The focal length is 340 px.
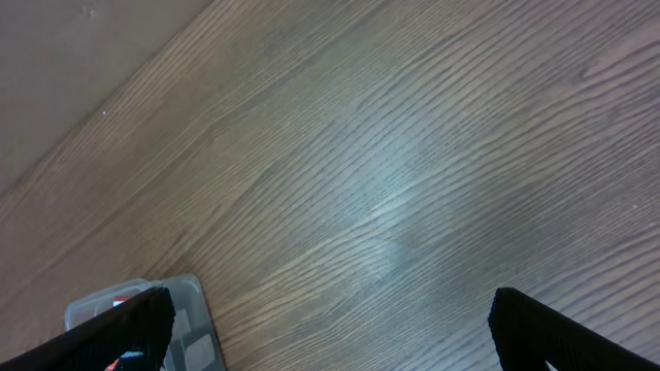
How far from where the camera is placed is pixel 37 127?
0.498 meters

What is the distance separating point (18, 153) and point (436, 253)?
2.094 ft

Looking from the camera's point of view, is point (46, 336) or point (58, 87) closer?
point (58, 87)

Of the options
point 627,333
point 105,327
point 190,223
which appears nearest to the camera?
point 105,327

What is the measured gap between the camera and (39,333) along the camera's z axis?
1.779 feet

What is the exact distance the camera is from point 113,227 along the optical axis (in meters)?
0.510

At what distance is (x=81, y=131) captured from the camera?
53.5 cm

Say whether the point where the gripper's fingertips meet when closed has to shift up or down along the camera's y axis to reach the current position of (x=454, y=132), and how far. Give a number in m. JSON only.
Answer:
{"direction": "up", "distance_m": 0.094}

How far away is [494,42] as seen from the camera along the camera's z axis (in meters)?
0.372

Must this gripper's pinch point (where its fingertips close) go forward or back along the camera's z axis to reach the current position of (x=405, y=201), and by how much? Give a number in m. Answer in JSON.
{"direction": "forward", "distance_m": 0.298}

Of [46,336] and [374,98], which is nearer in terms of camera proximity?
[374,98]

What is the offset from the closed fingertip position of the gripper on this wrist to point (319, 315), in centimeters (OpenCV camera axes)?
(-1.0, 13.0, 32.2)

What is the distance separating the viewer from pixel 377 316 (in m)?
0.396

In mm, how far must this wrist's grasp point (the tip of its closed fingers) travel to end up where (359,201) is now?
316

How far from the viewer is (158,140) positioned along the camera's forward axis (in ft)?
1.622

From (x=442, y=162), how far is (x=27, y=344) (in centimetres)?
71.1

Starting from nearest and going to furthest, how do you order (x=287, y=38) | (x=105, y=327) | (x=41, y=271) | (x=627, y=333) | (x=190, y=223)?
(x=105, y=327), (x=627, y=333), (x=287, y=38), (x=190, y=223), (x=41, y=271)

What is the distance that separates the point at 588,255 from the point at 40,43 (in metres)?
0.661

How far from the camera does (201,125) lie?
0.475 metres

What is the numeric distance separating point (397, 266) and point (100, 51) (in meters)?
0.481

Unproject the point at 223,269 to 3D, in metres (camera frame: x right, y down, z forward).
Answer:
(-0.142, 0.117, 0.456)

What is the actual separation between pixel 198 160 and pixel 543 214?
435 millimetres

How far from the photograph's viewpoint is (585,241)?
1.119ft

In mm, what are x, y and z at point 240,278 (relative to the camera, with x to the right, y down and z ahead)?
(-116, 127, 449)

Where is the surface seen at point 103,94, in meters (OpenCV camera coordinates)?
(-0.346, -0.139, 0.513)

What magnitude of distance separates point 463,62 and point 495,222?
184mm

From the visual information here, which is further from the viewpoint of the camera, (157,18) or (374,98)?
(157,18)
